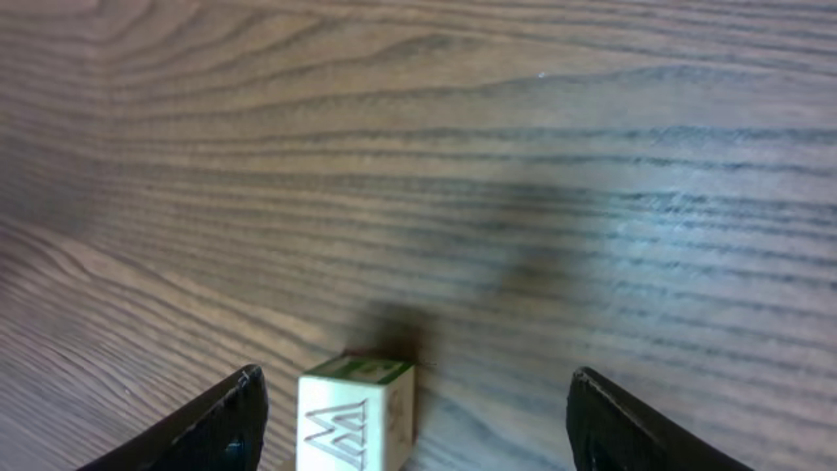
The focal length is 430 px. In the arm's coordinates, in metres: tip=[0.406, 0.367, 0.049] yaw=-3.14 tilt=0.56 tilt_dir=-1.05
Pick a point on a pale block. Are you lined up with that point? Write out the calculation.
Pale block: at (356, 390)
Where the gripper would land: (461, 342)
Gap right in the image ≈ -0.025 m
Gap up in the image ≈ -0.010 m
Image right, in the arm's axes = (cos(yaw), sin(yaw)) = (cos(-3.14), sin(-3.14)) = (-1.000, -0.002)
Image up, in the arm's axes = (-sin(yaw), cos(yaw)) = (0.002, -1.000)
Move = gap right × image right + gap up × image up = -0.025 × (-1.000, -0.002) + (-0.010) × (0.002, -1.000) = (0.025, 0.010) m
New position = tip + move = (0.406, 0.367) + (0.025, 0.010) = (0.431, 0.377) m
Length of the move = √(0.025² + 0.010²) = 0.027 m
Lined up (within 0.02 m)? 0.027 ≥ 0.02, so no
